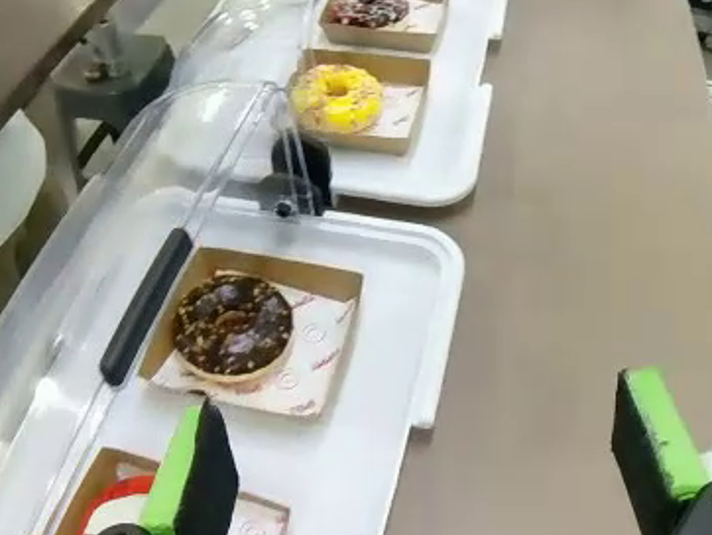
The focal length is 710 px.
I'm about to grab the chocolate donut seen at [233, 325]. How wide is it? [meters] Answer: 0.089 meters.
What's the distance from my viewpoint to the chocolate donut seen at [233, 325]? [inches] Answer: 20.5 inches.
